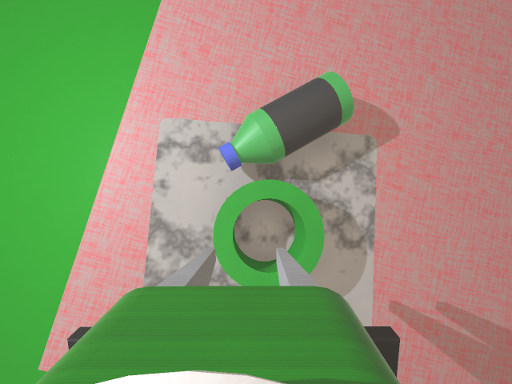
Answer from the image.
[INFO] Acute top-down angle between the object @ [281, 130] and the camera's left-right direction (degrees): 30
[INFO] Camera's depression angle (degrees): 85
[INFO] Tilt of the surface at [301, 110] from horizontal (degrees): 0
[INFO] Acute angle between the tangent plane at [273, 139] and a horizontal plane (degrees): 24
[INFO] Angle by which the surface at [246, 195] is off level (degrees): 0
